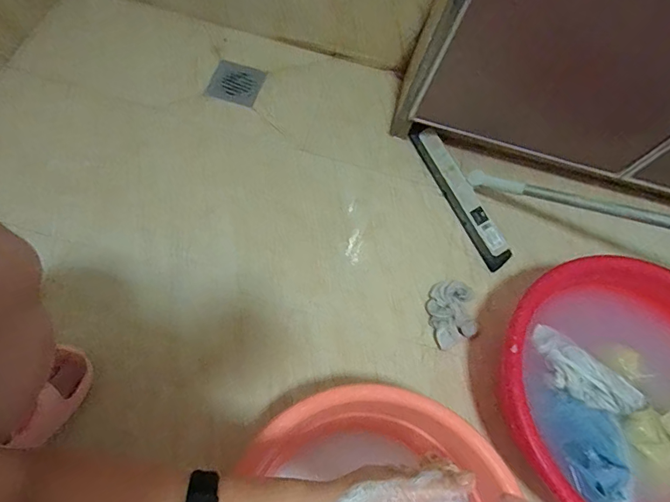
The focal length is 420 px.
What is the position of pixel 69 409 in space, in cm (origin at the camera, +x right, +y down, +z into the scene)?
(-35.2, 21.0, 52.7)

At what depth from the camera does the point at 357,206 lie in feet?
2.430

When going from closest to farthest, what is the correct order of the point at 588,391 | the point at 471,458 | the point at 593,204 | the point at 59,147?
the point at 471,458, the point at 588,391, the point at 593,204, the point at 59,147

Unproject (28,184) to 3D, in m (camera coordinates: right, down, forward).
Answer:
(-0.559, -0.121, 0.720)

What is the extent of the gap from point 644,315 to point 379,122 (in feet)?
1.689

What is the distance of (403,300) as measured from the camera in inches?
26.95

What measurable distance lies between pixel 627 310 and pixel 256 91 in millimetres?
713

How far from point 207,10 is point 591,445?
97.3 cm

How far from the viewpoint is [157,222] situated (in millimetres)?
674

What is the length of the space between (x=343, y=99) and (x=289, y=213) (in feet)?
0.907

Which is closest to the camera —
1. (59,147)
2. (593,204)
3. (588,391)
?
(588,391)

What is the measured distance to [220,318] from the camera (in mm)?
626

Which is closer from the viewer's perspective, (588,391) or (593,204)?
(588,391)

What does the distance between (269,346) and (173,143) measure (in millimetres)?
407

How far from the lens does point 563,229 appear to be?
31.76 inches

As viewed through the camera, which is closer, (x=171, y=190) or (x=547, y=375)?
(x=547, y=375)

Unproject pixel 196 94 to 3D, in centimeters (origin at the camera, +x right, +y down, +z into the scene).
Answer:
(-26.7, -30.1, 78.4)

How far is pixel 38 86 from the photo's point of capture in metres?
0.762

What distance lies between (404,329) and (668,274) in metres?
0.359

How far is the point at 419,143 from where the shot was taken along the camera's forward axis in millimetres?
783

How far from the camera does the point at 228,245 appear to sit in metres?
0.681

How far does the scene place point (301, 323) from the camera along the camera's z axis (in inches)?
25.31

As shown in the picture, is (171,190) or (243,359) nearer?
(243,359)
